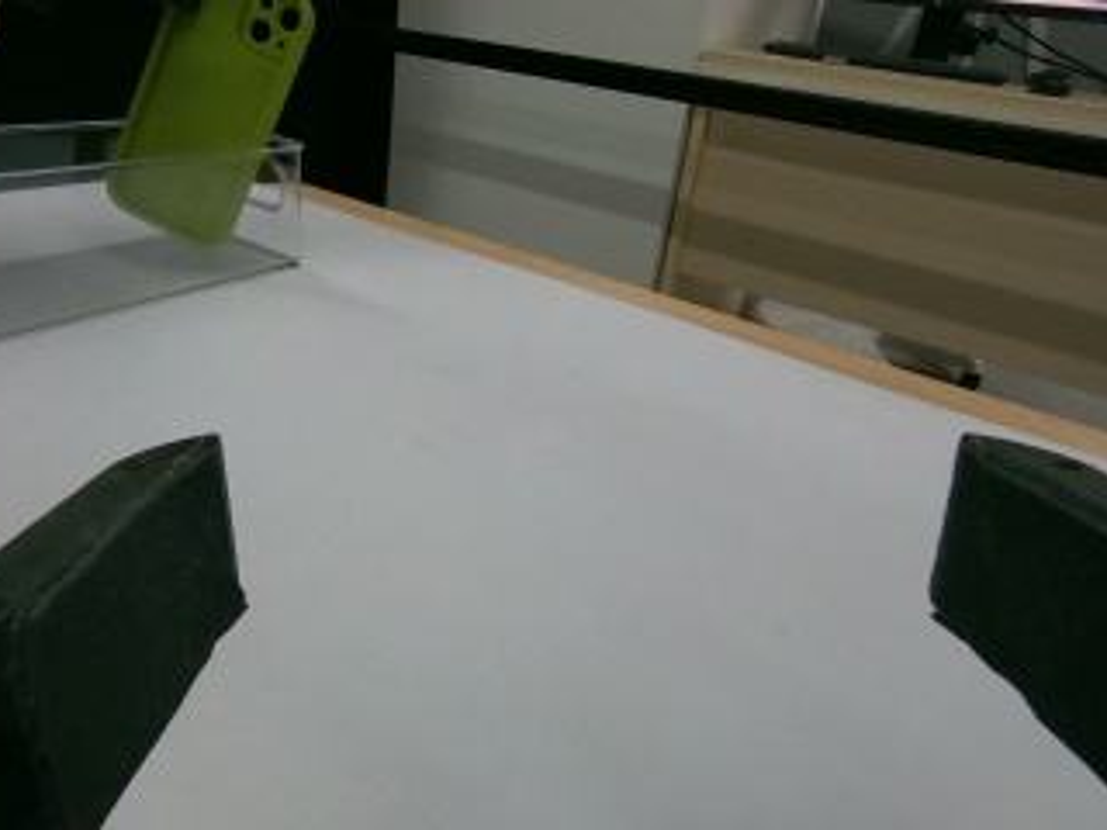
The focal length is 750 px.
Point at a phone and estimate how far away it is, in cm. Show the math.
Pixel: (226, 57)
Opposite edges: (138, 80), (271, 130)
Size in pixels = sqrt((271 - 138)^2 + (130 - 80)^2) = 142 px
Real size ≈ 8.0 cm
Depth = focal length * real size / size in pixels = 750 * 8.0 / 142 = 42.3 cm
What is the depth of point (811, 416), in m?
0.364
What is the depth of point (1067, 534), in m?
0.078
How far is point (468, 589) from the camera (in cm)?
23.3
